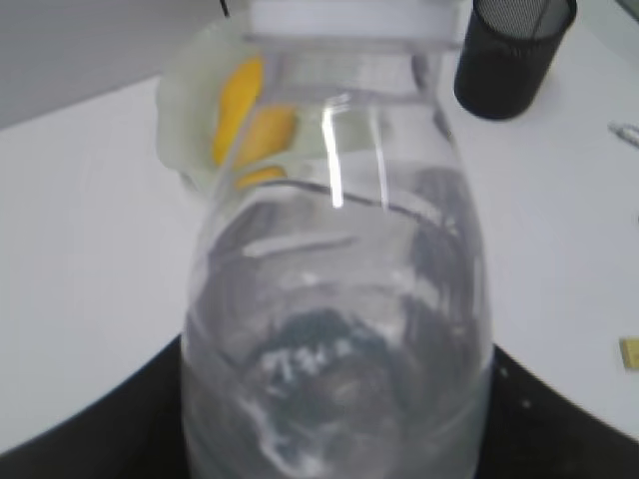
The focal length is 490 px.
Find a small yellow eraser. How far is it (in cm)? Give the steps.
Position in the image: (629, 343)
Endpoints: (629, 337), (629, 368)
Size in the image = 368 − 337 = 31 px
True size ≈ 2.4 cm
Depth = focal length × true size / size in the image = 490 × 2.4 / 31 = 37.9 cm
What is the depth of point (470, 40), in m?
0.414
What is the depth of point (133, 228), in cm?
44.5
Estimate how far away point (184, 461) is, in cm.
9.2
